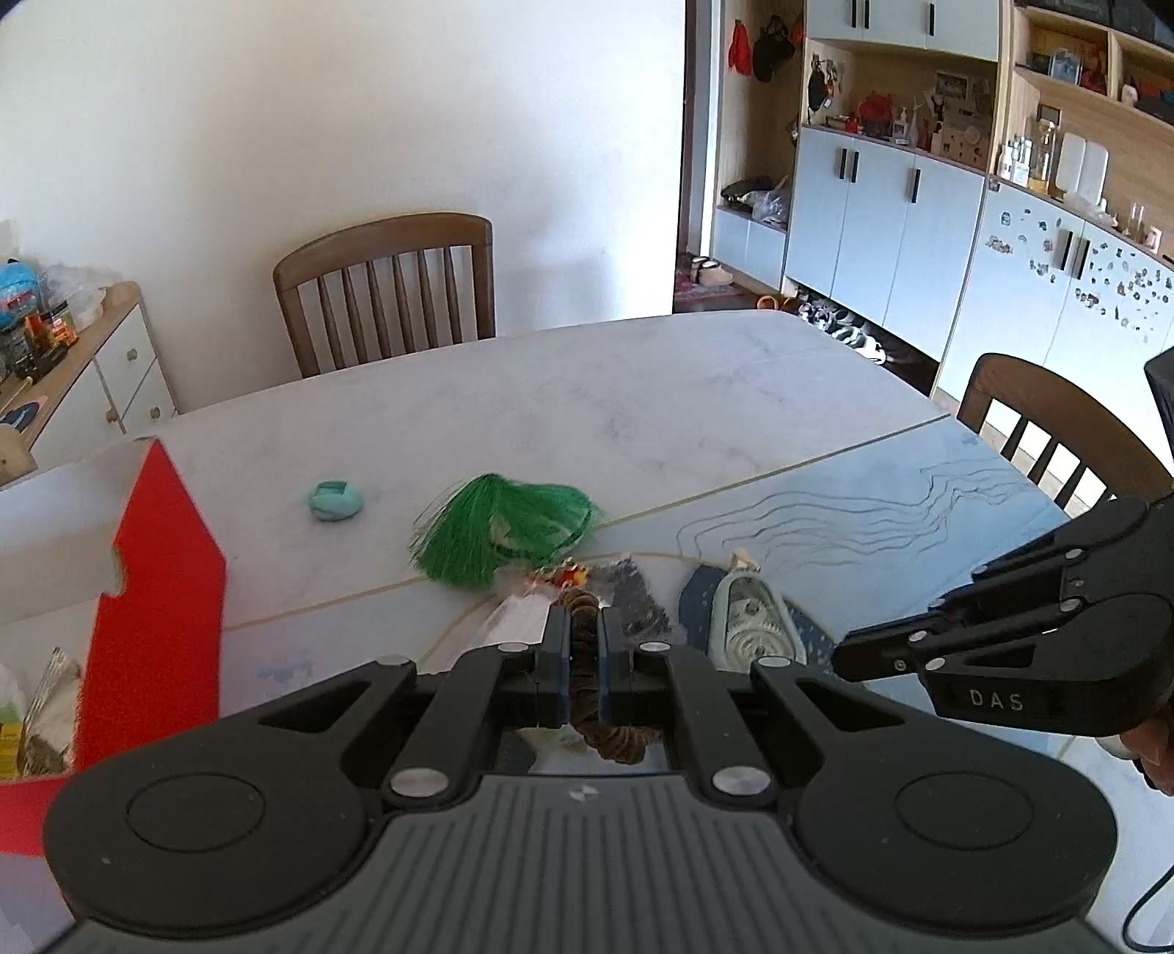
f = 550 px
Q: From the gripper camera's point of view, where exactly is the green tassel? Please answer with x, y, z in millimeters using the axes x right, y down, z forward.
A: (-48, 18, 306)
